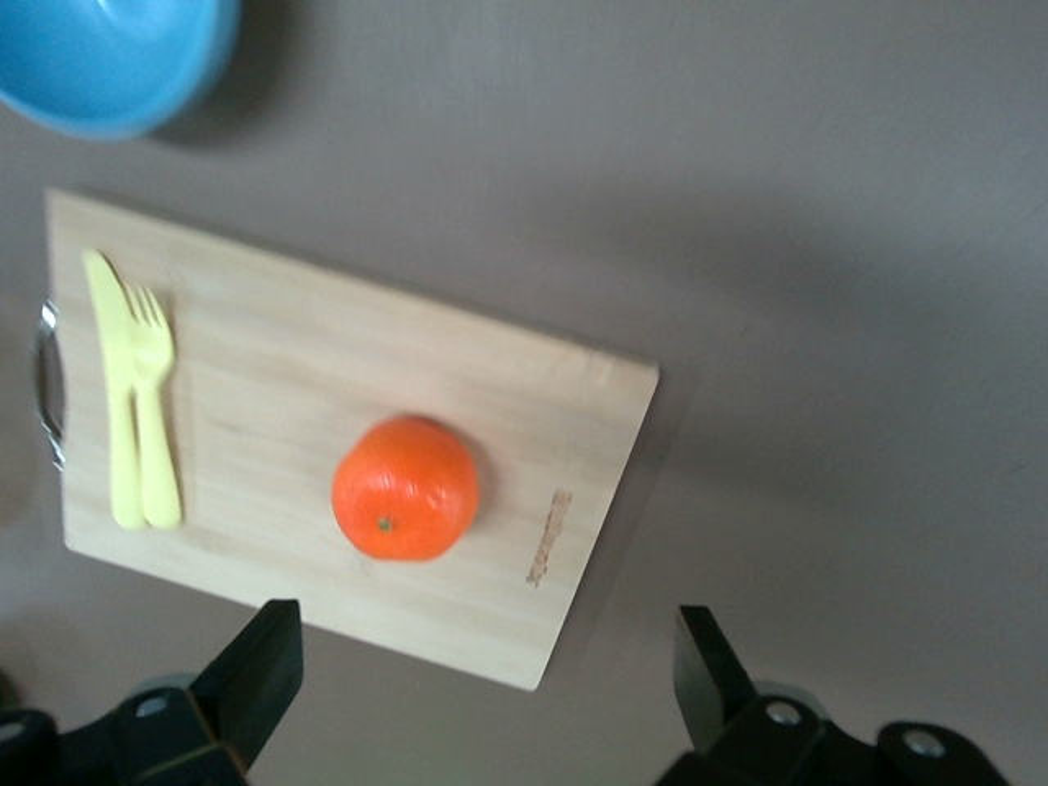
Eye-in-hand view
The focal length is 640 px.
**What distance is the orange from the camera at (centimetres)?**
31.0cm

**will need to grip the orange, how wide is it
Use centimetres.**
7.6cm

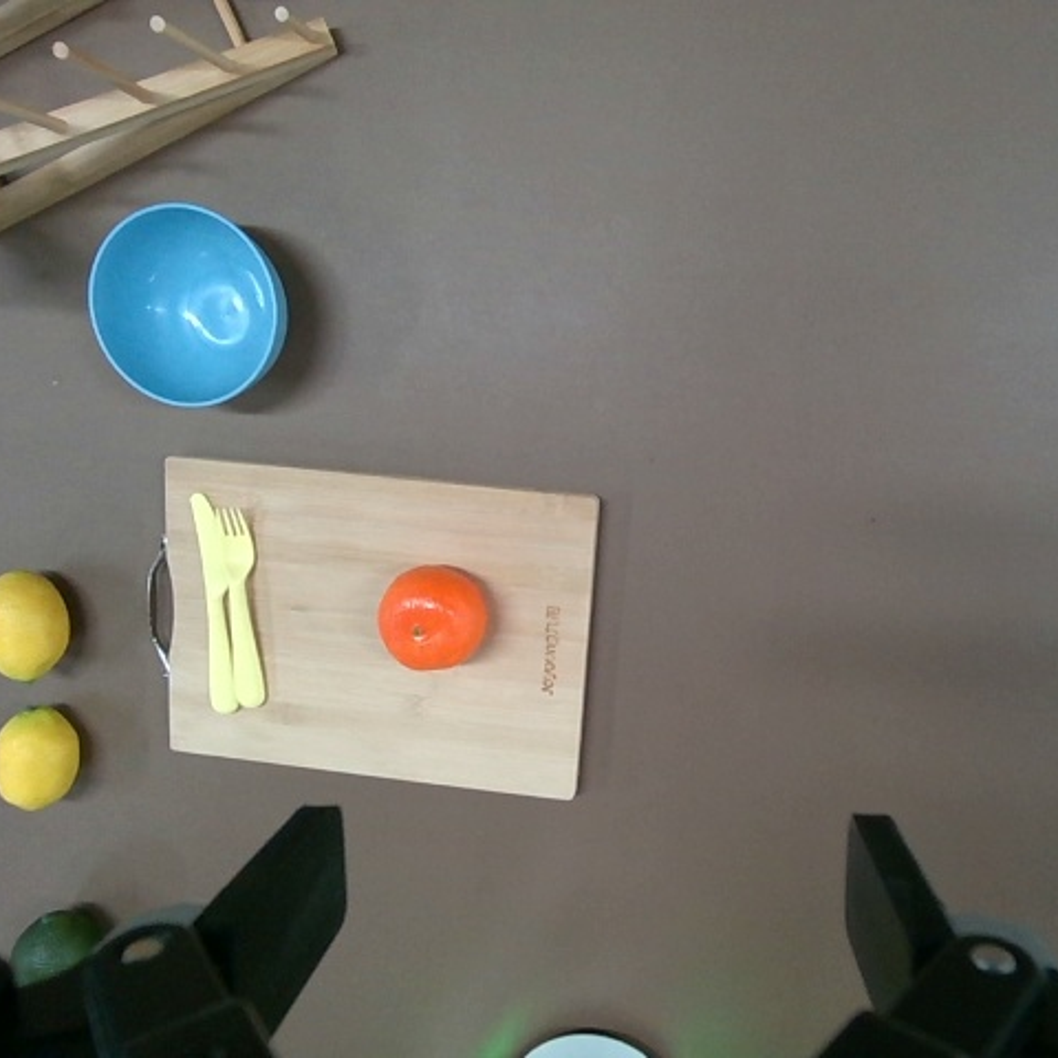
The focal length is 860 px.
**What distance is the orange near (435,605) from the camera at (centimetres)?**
58.9cm

